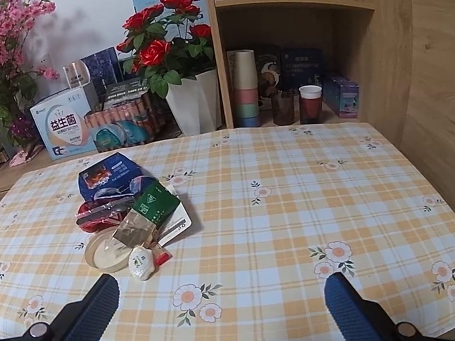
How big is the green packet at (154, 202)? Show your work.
Real size ≈ 5.4 cm
Edges: (143, 193), (169, 215)
Apparent size = √((169 - 143)² + (215 - 193)²) = 34 px
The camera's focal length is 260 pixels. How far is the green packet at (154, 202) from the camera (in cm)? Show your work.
Depth = focal length × real size / apparent size = 260 × 5.4 / 34 = 41.3 cm
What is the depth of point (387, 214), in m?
0.37
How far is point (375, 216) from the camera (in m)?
0.37
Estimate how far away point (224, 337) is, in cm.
26.6
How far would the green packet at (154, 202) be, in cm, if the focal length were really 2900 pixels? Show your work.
Depth = focal length × real size / apparent size = 2900 × 5.4 / 34 = 460.6 cm
